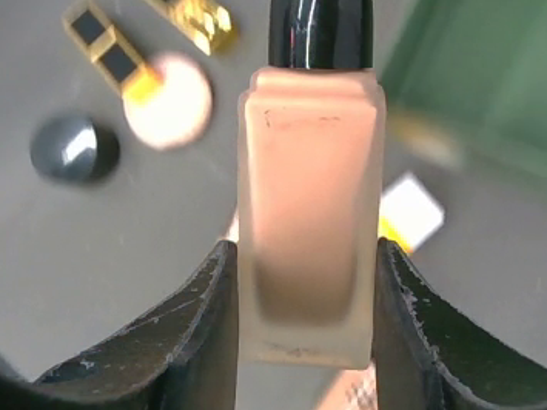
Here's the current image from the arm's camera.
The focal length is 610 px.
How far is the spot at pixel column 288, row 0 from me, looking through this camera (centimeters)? 13.0
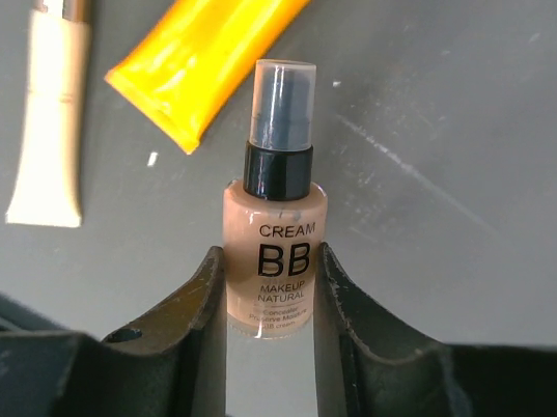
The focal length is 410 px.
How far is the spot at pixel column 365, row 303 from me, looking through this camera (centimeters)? 9.4
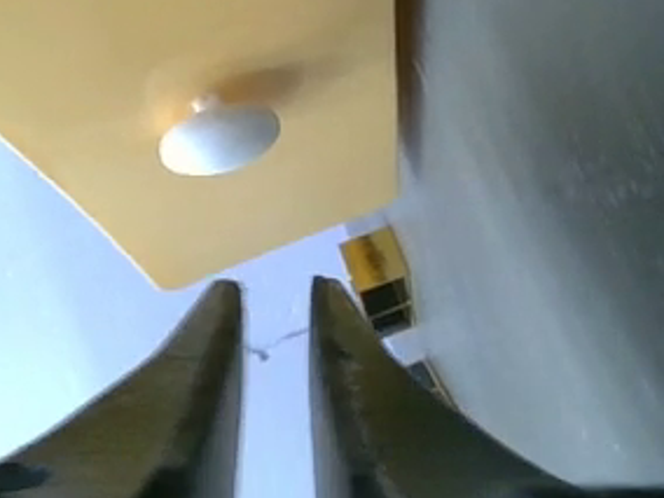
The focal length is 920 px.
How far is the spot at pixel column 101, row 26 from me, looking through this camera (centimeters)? 12.4
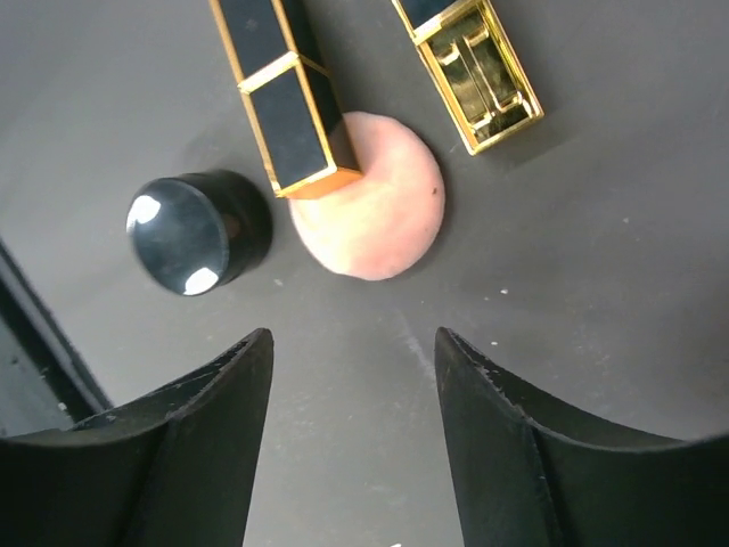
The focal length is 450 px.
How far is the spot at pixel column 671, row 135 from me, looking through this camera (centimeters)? 13.2
